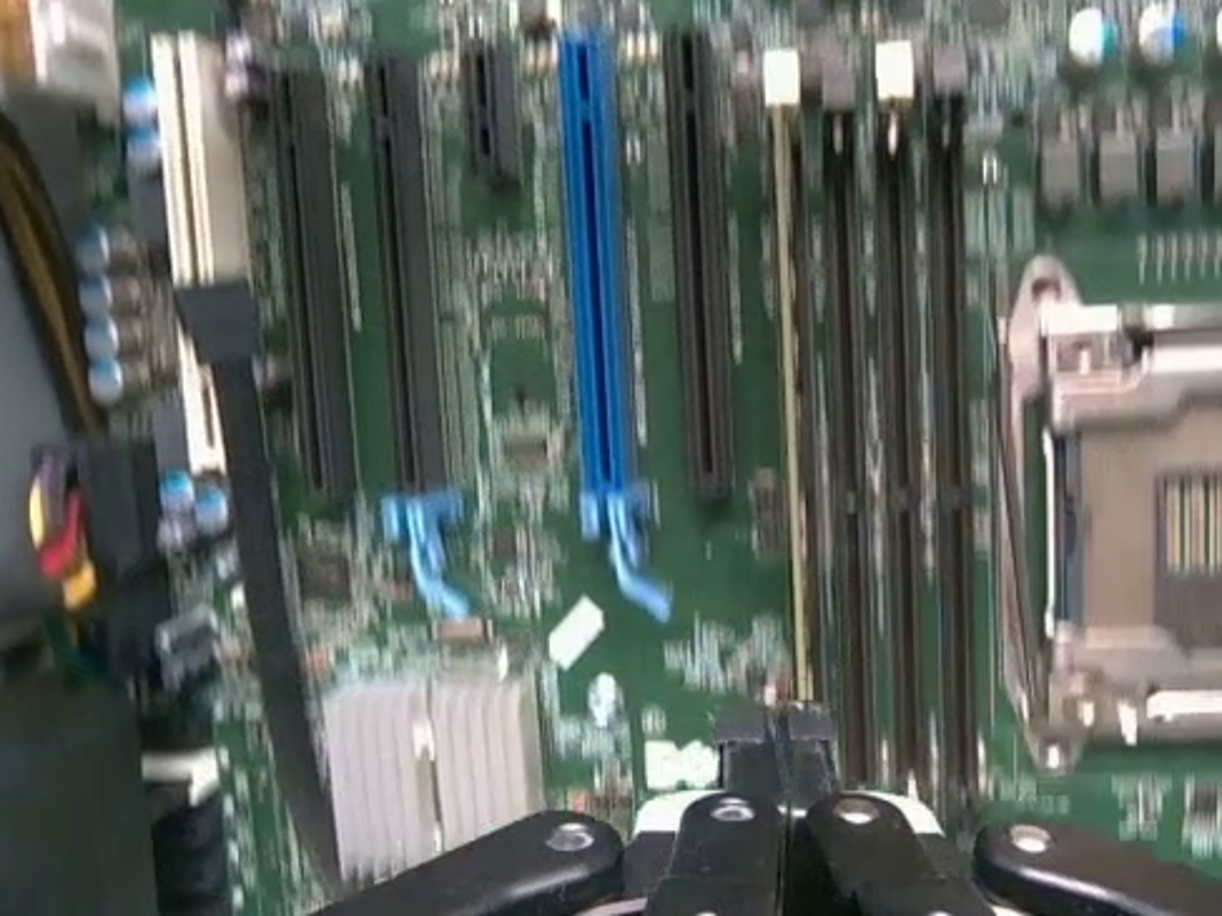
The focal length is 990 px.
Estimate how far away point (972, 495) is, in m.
0.197
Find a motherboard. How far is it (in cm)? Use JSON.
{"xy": [829, 247], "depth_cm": 19.5}
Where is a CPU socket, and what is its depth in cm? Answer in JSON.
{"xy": [1203, 463], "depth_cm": 19.0}
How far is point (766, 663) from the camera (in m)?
0.206
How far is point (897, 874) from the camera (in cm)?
9.1
